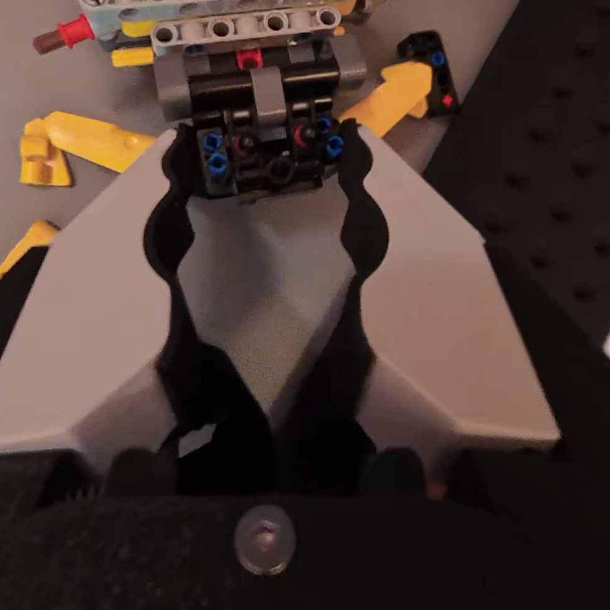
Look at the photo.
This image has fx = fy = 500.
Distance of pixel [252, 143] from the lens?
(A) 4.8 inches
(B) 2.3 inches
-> A
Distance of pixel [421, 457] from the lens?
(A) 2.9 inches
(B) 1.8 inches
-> A
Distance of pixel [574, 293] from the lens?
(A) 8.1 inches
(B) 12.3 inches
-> A
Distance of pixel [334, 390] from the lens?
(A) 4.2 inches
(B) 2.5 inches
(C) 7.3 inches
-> C
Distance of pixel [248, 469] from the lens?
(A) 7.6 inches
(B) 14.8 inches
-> A
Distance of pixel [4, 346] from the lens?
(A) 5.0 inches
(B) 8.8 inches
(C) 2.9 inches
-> C
